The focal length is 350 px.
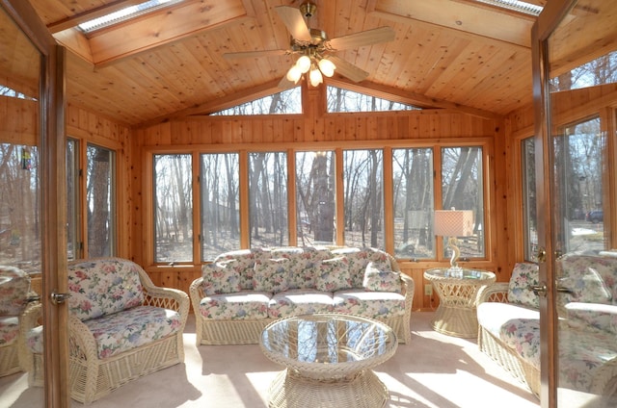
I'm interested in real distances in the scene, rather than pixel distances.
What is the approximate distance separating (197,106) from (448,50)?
3006mm

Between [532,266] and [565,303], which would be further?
[532,266]

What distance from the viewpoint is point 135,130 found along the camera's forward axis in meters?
4.52

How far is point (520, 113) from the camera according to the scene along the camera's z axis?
4051mm

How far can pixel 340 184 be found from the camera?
4.46 metres

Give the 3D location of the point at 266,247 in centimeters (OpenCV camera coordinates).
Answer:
(-53, 55, 440)

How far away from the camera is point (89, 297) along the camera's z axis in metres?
2.82

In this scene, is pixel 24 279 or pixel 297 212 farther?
pixel 297 212

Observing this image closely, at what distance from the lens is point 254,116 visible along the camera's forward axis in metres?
4.51

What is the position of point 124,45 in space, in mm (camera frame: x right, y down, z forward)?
(-1542, -1331, 2932)

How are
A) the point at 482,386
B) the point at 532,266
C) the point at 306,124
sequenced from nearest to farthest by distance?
the point at 482,386 → the point at 532,266 → the point at 306,124

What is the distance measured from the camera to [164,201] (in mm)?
4566

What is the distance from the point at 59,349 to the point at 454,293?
11.3ft

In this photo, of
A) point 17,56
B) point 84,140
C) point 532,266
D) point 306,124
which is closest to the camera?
point 17,56

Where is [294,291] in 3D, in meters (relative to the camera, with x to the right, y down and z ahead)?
(-0.15, 0.92, 3.68)

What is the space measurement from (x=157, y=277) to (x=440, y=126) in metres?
4.09

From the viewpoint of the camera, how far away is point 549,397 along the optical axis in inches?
59.4

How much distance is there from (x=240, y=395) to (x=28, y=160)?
77.8 inches

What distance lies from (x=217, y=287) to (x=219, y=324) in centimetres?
39

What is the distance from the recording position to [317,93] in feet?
14.7

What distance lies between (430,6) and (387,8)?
0.34 metres

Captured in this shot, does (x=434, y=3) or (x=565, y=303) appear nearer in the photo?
(x=565, y=303)

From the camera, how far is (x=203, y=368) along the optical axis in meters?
2.90
